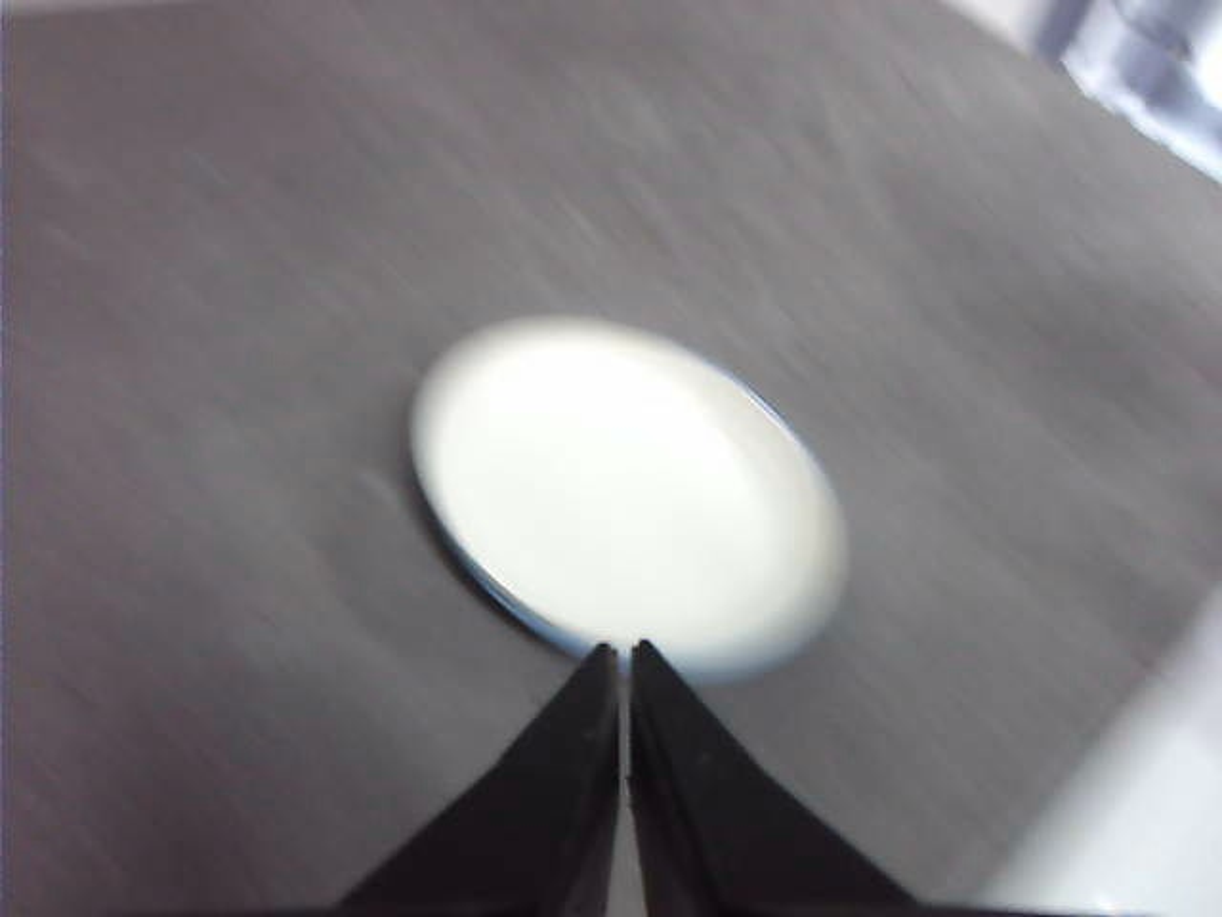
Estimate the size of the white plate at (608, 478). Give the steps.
True size ≈ 24.7 cm
Edge pixels: (431, 368), (817, 626)
Size in the image = √((817 - 431)² + (626 - 368)²) = 464 px
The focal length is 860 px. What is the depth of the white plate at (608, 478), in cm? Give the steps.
Depth = focal length · true size / size in the image = 860 · 24.7 / 464 = 45.8 cm
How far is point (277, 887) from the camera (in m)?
0.306
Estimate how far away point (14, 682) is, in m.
0.331
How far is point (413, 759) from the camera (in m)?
0.343
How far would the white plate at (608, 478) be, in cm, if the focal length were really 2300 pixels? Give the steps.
Depth = focal length · true size / size in the image = 2300 · 24.7 / 464 = 122.4 cm
